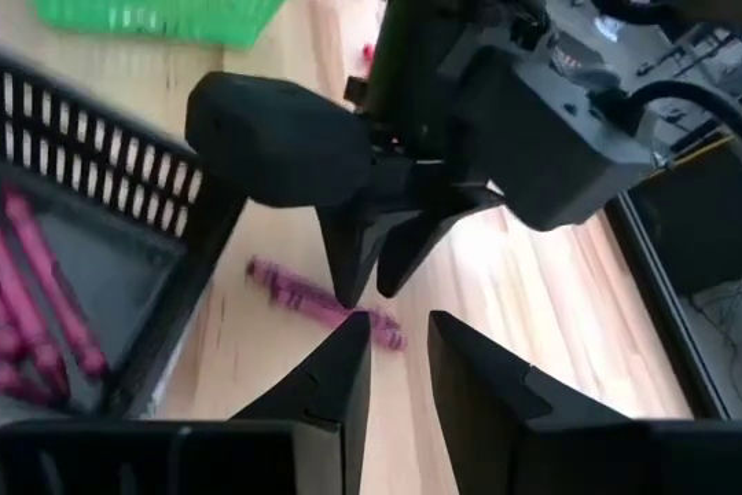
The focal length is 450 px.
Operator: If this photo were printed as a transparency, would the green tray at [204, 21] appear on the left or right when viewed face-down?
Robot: right
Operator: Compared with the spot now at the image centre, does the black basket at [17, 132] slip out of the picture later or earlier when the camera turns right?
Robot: earlier
